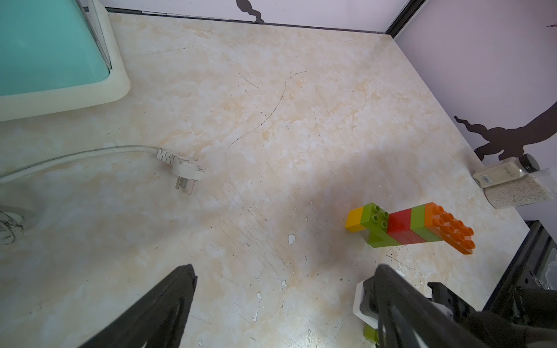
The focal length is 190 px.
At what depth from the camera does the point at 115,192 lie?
23.6 cm

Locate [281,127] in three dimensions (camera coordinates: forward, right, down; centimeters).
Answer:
(36.7, 0.2, -7.0)

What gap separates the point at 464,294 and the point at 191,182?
51.7 cm

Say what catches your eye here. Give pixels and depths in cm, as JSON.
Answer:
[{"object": "spice jar", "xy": [500, 172], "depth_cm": 48.4}, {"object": "white plug", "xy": [185, 168], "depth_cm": 24.0}, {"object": "giraffe", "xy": [410, 226], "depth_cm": 25.6}]

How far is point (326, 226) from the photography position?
0.318 metres

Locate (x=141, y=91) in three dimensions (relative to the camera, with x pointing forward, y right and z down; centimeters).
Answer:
(29.7, -21.3, -10.8)

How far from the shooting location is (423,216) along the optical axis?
9.68 inches

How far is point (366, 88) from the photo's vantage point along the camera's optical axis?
0.520m

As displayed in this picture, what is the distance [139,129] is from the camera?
0.898 feet

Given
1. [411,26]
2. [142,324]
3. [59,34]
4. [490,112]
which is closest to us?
[142,324]

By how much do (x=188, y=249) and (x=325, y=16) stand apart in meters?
0.664

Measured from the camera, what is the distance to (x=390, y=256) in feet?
1.109

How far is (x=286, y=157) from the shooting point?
34.3 centimetres

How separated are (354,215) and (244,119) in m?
0.244

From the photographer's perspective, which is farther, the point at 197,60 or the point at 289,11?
the point at 289,11

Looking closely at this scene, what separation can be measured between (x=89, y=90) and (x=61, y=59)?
0.041 meters

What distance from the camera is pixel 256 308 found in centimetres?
24.0

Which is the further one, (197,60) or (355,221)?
(197,60)
